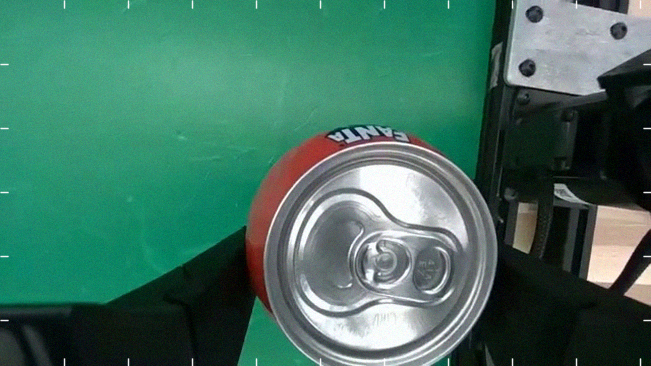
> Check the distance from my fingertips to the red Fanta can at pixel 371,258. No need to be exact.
Roughly 33 millimeters
